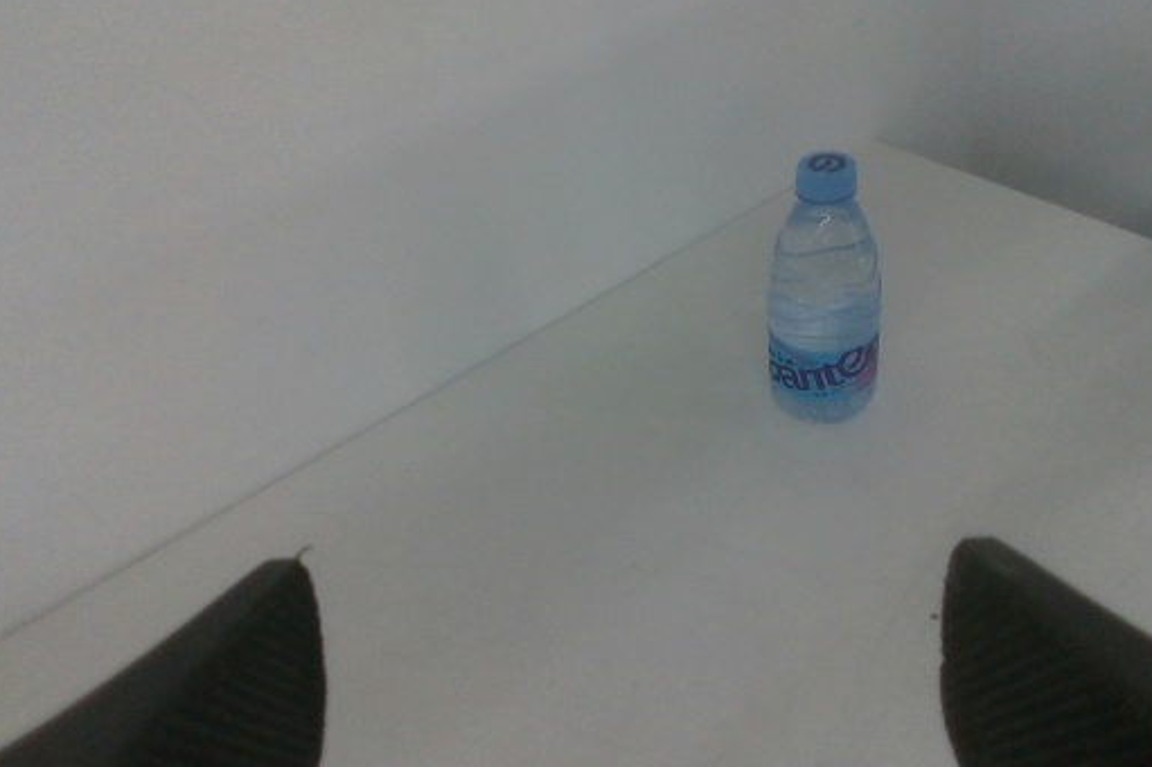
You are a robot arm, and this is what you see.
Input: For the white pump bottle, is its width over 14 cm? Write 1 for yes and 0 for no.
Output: I can't tell, because I don't see any white pump bottle.
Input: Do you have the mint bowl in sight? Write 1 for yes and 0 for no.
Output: 0
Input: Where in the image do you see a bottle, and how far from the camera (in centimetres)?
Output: (826,294), 55.2 cm
